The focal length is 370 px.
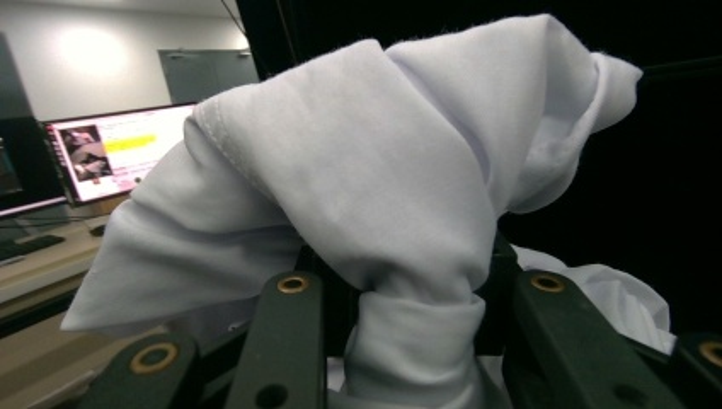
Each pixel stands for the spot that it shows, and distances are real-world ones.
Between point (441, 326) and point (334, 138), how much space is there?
4.3cm

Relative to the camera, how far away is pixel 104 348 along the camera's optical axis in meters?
1.290

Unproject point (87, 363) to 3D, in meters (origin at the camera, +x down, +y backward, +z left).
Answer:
(0.544, -1.253, 0.936)

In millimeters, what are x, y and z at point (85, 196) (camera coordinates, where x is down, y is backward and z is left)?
(-34, -1547, 1163)

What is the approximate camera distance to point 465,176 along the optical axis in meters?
0.069

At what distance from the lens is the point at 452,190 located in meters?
0.069

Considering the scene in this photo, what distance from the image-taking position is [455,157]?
6.9 centimetres

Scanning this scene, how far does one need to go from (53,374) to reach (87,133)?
36.48 inches

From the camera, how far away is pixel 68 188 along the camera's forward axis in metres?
1.514

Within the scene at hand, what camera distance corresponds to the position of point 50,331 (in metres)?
1.178

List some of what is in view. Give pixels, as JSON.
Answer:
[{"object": "lit monitor", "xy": [114, 149]}, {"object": "desk", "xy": [43, 256]}]

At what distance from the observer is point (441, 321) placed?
0.071 meters

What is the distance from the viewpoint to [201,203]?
0.296 ft
